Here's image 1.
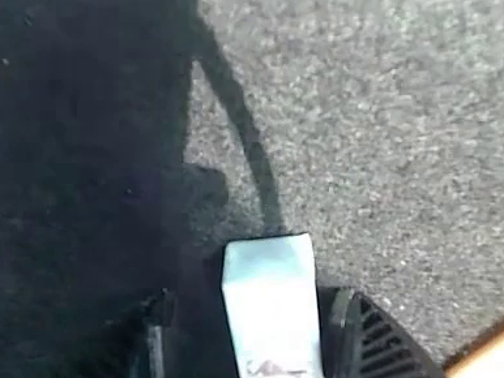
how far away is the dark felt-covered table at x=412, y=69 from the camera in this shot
11.5 cm

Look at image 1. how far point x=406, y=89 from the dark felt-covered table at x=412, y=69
0.4 cm

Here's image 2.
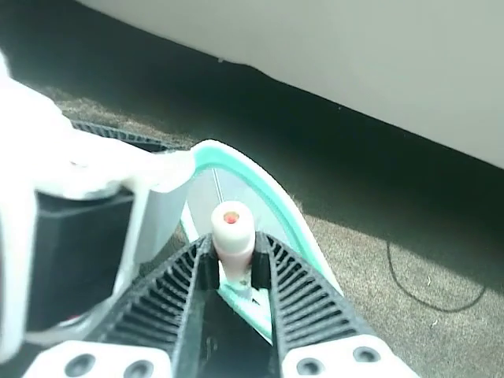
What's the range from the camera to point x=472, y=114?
35.6 cm

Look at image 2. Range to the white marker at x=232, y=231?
12.0 cm

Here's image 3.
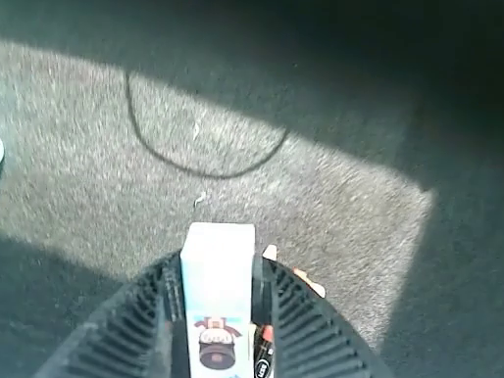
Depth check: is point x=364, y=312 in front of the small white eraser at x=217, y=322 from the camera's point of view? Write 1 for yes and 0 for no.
0

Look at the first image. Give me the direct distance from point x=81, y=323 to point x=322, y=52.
8.1 cm

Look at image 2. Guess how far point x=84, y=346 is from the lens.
7.4 cm

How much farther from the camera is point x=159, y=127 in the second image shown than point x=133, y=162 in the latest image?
20.8 cm

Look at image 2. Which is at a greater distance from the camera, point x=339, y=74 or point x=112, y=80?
Point x=112, y=80

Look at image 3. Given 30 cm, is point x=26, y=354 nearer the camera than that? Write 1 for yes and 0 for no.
1

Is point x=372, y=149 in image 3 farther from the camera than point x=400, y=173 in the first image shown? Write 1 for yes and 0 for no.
1

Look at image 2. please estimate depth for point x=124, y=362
7.1 cm

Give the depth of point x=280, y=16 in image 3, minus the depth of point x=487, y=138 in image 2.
-11.0 cm

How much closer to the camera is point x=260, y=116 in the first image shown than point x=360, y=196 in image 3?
14.6 cm

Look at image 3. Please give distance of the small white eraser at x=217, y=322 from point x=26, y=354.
14.3 cm

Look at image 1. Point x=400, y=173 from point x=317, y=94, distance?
2.4 cm

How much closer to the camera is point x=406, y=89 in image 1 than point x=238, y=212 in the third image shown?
13.3 cm

